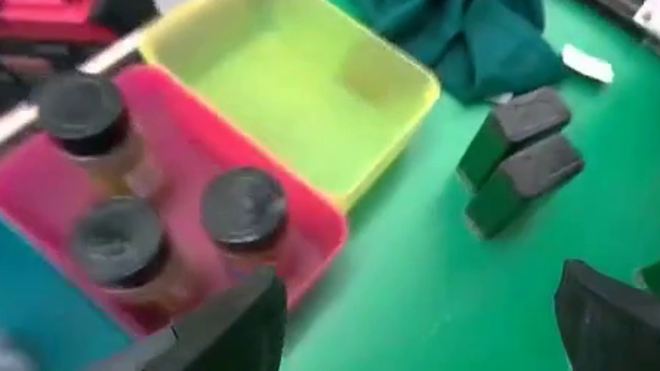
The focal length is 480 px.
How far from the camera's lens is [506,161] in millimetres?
303

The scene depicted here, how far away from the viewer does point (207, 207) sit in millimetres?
253

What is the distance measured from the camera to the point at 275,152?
38.8 centimetres

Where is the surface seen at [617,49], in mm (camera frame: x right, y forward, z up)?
(292, 463, 139)

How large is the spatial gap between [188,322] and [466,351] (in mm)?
298

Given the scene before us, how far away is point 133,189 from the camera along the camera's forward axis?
1.070 feet

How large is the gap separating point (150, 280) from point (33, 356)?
0.124m

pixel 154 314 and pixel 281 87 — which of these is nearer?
pixel 154 314

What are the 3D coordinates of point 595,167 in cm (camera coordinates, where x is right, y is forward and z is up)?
(23.5, 40.2, 1.6)

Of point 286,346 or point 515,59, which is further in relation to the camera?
point 515,59

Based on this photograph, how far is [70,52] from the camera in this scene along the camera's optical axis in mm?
1131

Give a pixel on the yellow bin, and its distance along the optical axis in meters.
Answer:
(292,74), 0.422 meters

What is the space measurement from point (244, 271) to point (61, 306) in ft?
0.452

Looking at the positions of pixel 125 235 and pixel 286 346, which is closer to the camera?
pixel 125 235

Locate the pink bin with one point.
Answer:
[298, 235]

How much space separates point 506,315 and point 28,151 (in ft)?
1.120

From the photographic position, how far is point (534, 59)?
0.410 m

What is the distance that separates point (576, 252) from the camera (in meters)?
0.367

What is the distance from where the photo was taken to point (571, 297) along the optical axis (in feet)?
0.300
